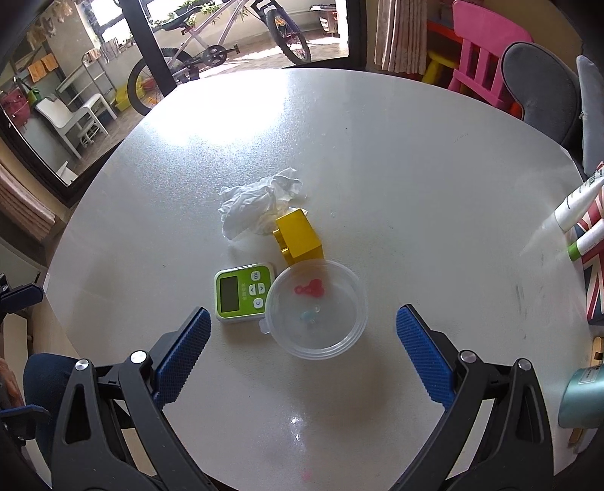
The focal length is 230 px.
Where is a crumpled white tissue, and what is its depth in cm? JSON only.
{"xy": [261, 206], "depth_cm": 15.8}
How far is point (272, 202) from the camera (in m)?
0.159
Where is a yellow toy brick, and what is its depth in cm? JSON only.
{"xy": [300, 238], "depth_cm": 14.2}
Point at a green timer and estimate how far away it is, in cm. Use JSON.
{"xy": [244, 293], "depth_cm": 15.7}
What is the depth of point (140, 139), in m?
0.313
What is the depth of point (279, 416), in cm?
12.3
